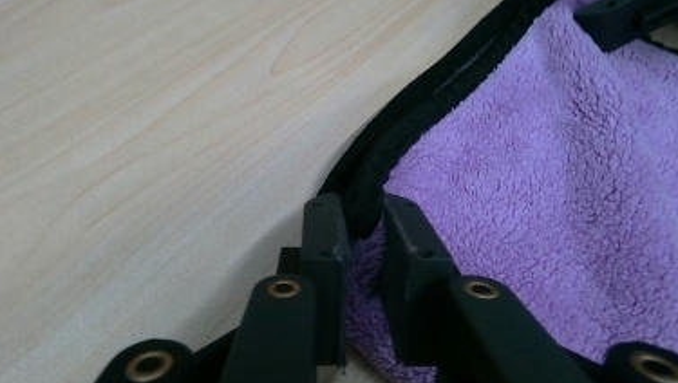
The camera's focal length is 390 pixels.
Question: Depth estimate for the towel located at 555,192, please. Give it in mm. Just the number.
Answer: 119

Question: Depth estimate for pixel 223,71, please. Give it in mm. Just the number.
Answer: 144

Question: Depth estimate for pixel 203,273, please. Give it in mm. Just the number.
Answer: 106

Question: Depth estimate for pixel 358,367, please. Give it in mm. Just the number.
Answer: 90

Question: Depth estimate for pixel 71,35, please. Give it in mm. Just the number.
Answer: 141

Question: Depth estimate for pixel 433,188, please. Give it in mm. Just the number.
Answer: 111

